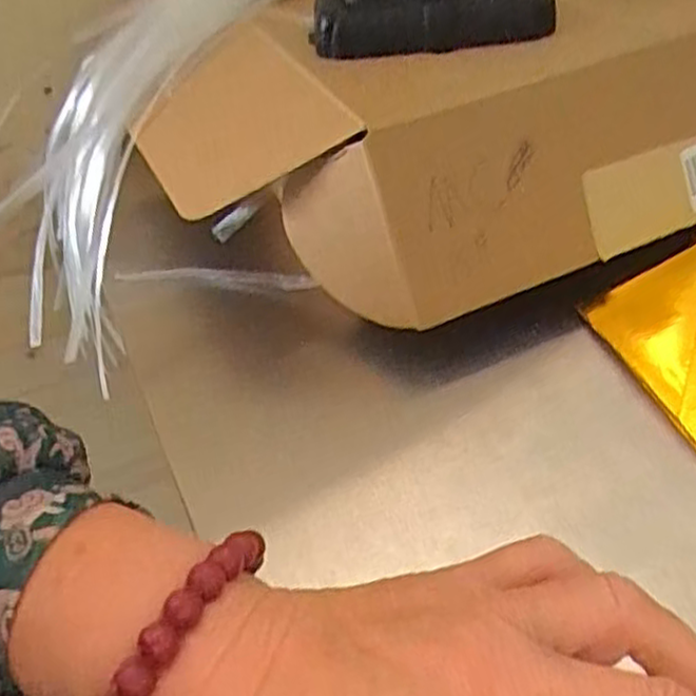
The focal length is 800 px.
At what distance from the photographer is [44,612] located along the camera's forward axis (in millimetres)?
218

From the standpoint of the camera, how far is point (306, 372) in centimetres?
42.9

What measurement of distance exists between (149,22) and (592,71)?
0.224m

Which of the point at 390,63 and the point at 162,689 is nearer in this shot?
the point at 162,689

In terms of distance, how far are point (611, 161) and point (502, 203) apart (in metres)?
0.059

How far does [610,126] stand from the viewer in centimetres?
34.2

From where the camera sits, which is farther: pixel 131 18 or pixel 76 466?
pixel 131 18

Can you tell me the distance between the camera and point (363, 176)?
316 mm

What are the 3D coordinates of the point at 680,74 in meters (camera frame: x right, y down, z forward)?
(0.149, -0.123, 0.350)

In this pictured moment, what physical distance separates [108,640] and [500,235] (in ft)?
0.694

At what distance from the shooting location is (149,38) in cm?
40.3

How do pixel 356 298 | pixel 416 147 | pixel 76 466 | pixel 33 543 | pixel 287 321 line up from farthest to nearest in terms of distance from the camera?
pixel 287 321
pixel 356 298
pixel 416 147
pixel 76 466
pixel 33 543

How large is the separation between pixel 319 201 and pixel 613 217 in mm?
131

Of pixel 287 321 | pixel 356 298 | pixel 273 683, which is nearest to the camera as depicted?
pixel 273 683

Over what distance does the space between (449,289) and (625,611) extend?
6.13 inches

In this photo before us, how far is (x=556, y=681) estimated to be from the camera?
0.646 feet

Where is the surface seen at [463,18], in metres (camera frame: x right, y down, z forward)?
(0.052, -0.148, 0.351)

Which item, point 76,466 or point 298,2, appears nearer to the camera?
point 76,466

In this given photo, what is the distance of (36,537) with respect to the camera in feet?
0.745

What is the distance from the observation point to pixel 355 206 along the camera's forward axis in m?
0.325

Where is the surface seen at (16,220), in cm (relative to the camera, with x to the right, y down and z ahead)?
(-21.8, -8.4, 52.3)

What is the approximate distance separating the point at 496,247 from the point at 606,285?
6.1cm

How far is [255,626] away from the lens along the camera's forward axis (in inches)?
8.38
